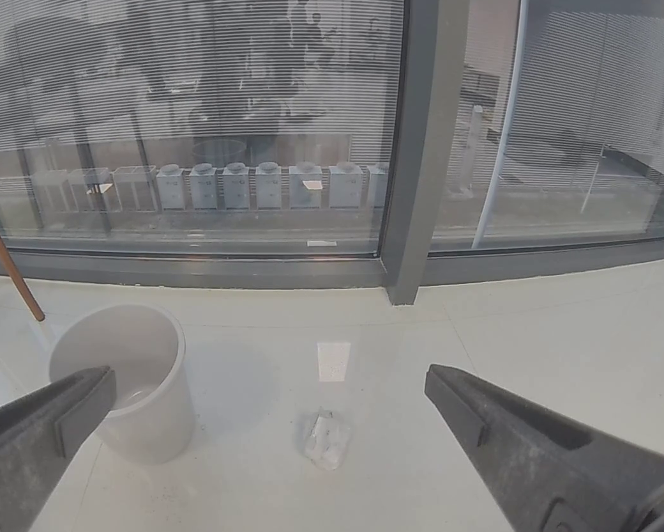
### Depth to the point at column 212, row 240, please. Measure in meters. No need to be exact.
around 0.83 meters

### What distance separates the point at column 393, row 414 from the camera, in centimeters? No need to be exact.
around 63 centimeters

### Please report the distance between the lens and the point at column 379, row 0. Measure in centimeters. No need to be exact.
around 56 centimeters

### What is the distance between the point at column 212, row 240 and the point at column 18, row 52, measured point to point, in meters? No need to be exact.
around 0.72 meters

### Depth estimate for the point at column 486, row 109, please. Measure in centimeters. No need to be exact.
around 74 centimeters

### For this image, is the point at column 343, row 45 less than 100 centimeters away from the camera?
yes

